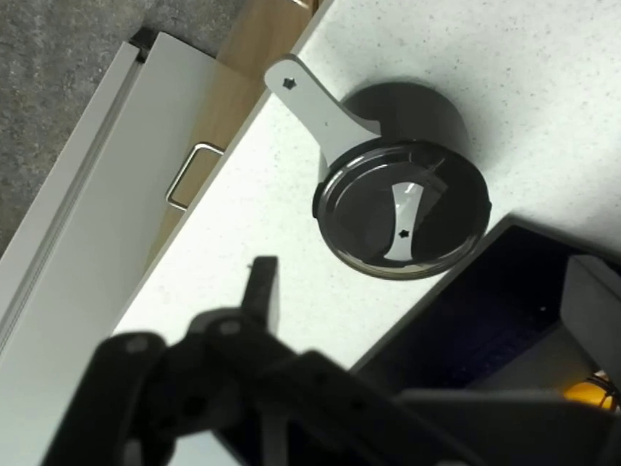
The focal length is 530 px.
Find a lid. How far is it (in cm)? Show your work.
Pixel: (403, 207)
Edge pixels: (314, 208), (489, 211)
Size in the image = √((489 − 314)² + (211 − 208)²) = 175 px
Actual size ≈ 11.4 cm
Depth = focal length × actual size / size in the image = 530 × 11.4 / 175 = 34.5 cm
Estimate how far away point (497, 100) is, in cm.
38.3
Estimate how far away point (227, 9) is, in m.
1.275
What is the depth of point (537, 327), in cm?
56.7
